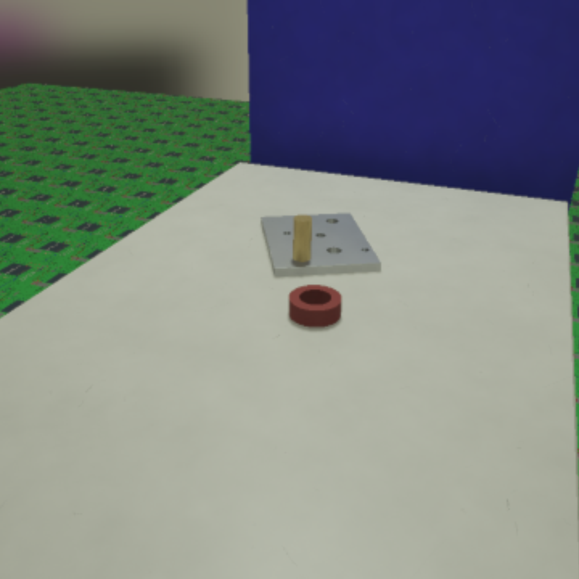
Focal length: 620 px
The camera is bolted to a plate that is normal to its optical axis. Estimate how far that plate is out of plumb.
approximately 28°
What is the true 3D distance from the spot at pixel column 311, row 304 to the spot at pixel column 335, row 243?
approximately 167 mm
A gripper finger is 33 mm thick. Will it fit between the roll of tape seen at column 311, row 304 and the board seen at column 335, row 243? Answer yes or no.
yes
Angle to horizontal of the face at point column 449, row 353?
approximately 0°
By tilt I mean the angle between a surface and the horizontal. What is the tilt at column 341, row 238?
approximately 0°
